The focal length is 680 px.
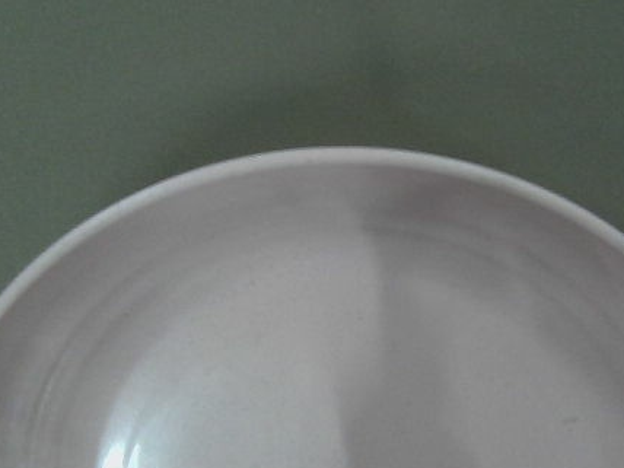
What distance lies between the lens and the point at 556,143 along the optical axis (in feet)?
0.517

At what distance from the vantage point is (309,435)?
0.561 feet

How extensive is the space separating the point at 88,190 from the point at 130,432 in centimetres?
6.2

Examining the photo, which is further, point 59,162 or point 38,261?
point 59,162

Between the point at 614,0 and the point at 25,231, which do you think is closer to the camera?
the point at 614,0

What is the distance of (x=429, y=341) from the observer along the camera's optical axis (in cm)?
16.3

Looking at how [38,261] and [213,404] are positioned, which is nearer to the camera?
[38,261]

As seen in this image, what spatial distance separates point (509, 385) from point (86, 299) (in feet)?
0.338

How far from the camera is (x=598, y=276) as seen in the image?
14.6 centimetres

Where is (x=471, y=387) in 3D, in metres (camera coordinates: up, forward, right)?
(-0.038, 0.164, 0.040)

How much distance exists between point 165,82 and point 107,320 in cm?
5.8

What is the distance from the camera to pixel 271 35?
0.522 feet

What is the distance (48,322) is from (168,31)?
0.072 metres

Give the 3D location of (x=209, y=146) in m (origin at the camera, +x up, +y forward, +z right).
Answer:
(0.021, 0.166, -0.024)

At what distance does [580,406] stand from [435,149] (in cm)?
7.3

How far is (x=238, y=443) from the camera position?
0.173 m

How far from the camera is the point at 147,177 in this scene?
0.556 feet

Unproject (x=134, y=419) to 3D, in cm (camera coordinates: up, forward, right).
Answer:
(-4.7, 17.4, -4.5)

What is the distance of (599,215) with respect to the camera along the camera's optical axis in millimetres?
160

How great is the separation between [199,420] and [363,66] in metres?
0.097

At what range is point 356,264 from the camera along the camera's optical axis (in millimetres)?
161
